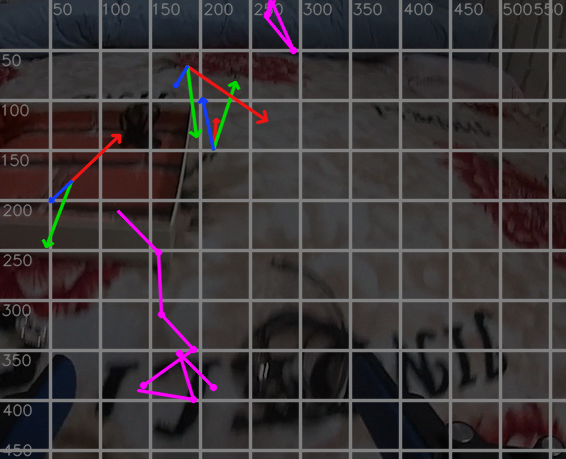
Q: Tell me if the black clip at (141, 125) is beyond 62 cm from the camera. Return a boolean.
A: False
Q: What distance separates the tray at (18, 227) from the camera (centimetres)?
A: 21 cm.
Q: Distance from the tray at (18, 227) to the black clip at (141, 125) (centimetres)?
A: 20 cm.
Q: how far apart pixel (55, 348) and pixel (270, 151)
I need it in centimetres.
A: 29 cm.
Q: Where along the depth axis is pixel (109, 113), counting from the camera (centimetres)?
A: 40 cm.
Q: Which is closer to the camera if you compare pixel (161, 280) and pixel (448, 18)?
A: Pixel (161, 280).
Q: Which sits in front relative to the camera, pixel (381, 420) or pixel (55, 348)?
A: Pixel (381, 420).
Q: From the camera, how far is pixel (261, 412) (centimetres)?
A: 18 cm.
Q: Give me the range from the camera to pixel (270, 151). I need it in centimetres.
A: 39 cm.
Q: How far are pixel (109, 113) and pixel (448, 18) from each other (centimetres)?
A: 87 cm.
